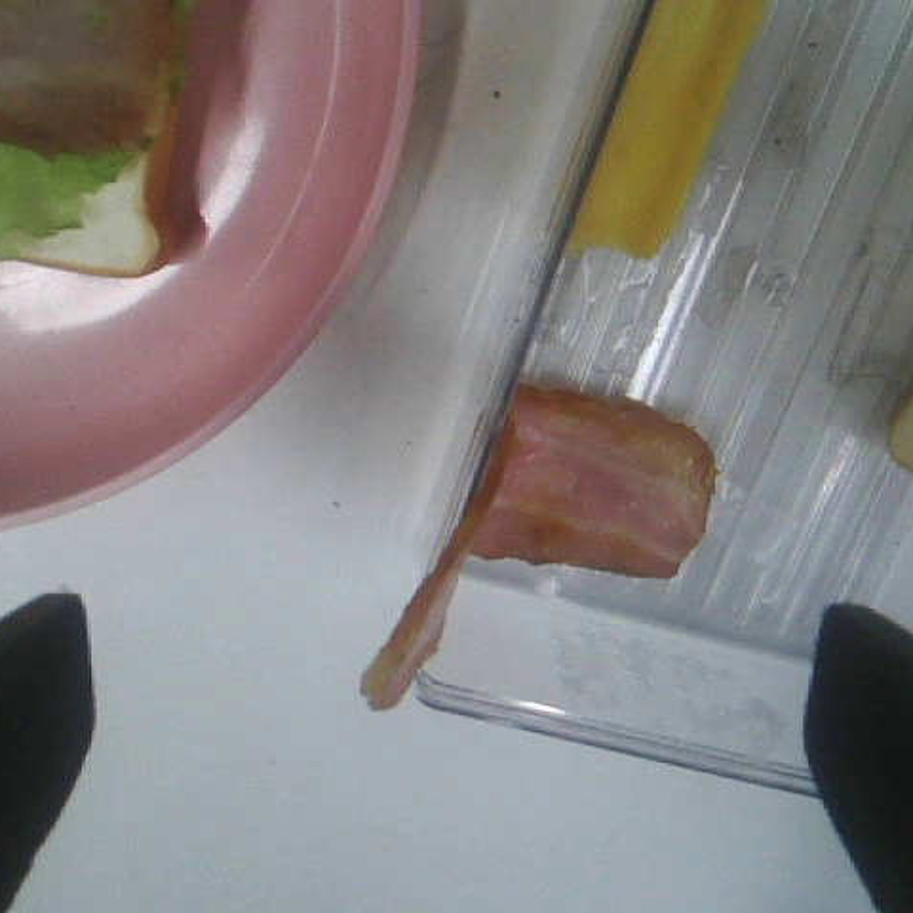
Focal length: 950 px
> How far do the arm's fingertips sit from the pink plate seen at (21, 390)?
13.9 cm.
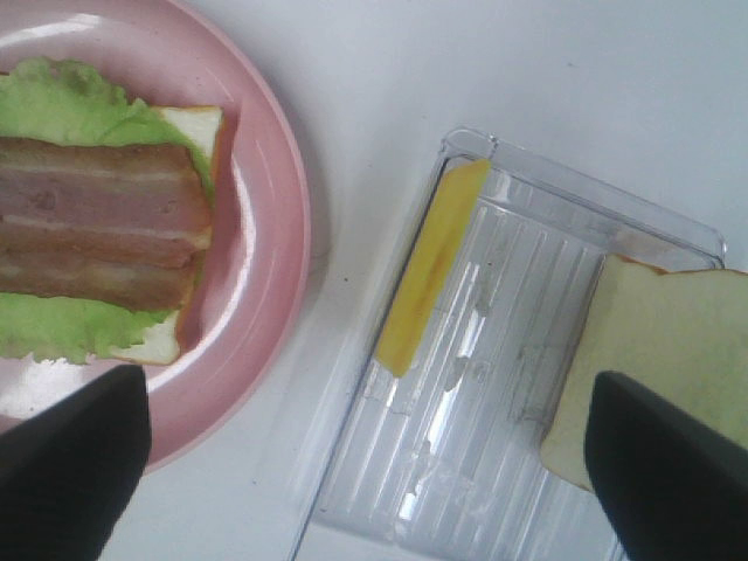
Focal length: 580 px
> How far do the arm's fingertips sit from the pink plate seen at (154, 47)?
20.3 cm.
